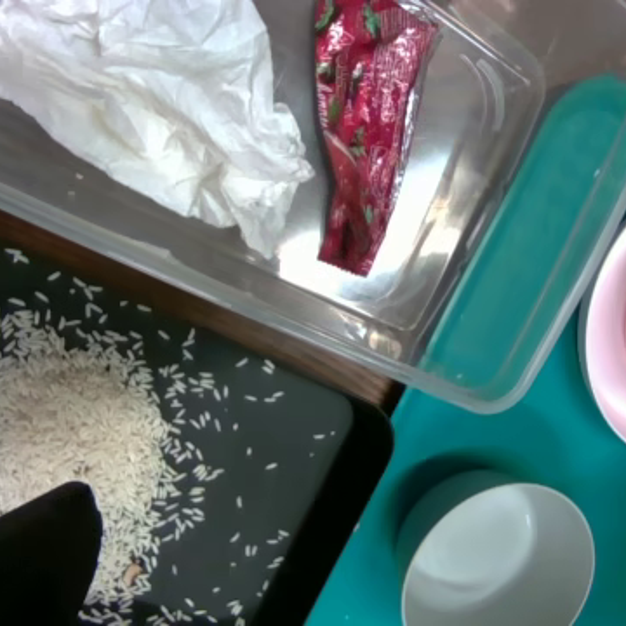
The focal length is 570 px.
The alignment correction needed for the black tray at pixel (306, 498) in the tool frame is 3.8 cm to the left and 16.4 cm down.
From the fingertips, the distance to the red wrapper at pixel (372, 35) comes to 22.7 cm.
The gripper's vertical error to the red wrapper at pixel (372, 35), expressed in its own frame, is 7.4 cm up.
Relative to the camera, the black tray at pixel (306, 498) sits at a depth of 32.3 cm.
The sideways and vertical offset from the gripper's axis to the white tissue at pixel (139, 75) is 9.7 cm to the left and 5.9 cm up.
